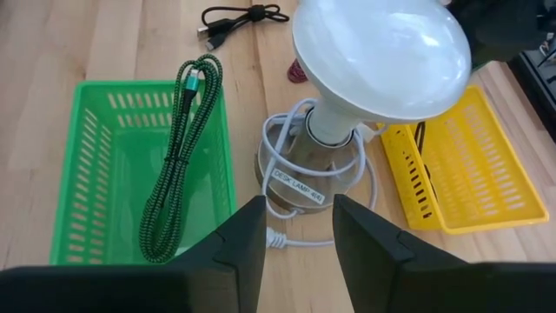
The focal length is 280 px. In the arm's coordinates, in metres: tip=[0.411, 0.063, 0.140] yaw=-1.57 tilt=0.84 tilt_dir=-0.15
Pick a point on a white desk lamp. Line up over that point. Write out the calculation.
White desk lamp: at (383, 53)
Going straight down, the gripper lands at: (259, 258)
Gap right in the picture: about 0.033 m
Gap up in the picture: about 0.061 m
Picture right, in the arm's axes = (cos(yaw), sin(yaw)) = (cos(-1.57), sin(-1.57)) = (0.001, -1.000)
Picture up, in the arm's axes = (-sin(yaw), cos(yaw)) = (1.000, 0.001)
Move = gap right * picture right + gap up * picture up = 0.033 * (0.001, -1.000) + 0.061 * (1.000, 0.001) = (0.061, -0.033) m
New position = tip + move = (0.411, 0.063) + (0.061, -0.033) = (0.472, 0.030) m
Length of the move = sqrt(0.061^2 + (-0.033)^2) = 0.069 m
Lined up already (within 0.02 m)? 0.069 >= 0.02, so no
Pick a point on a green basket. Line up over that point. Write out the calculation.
Green basket: at (116, 147)
Going straight down, the gripper lands at: (259, 258)
Gap right in the picture: about -0.132 m
Gap up in the picture: about 0.090 m
Picture right, in the arm's axes = (cos(yaw), sin(yaw)) = (cos(-1.57), sin(-1.57)) = (0.001, -1.000)
Picture up, in the arm's axes = (-sin(yaw), cos(yaw)) = (1.000, 0.001)
Move = gap right * picture right + gap up * picture up = -0.132 * (0.001, -1.000) + 0.090 * (1.000, 0.001) = (0.090, 0.132) m
New position = tip + move = (0.411, 0.063) + (0.090, 0.132) = (0.501, 0.195) m
Length of the move = sqrt(0.090^2 + 0.132^2) = 0.160 m
Lined up already (within 0.02 m)? 0.160 >= 0.02, so no
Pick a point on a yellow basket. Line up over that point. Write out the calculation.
Yellow basket: at (485, 199)
Going straight down, the gripper lands at: (259, 258)
Gap right in the picture: about 0.219 m
Gap up in the picture: about 0.056 m
Picture right, in the arm's axes = (cos(yaw), sin(yaw)) = (cos(-1.57), sin(-1.57)) = (0.001, -1.000)
Picture up, in the arm's axes = (-sin(yaw), cos(yaw)) = (1.000, 0.001)
Move = gap right * picture right + gap up * picture up = 0.219 * (0.001, -1.000) + 0.056 * (1.000, 0.001) = (0.056, -0.219) m
New position = tip + move = (0.411, 0.063) + (0.056, -0.219) = (0.467, -0.156) m
Length of the move = sqrt(0.056^2 + (-0.219)^2) = 0.226 m
Lined up already (within 0.02 m)? 0.226 >= 0.02, so no
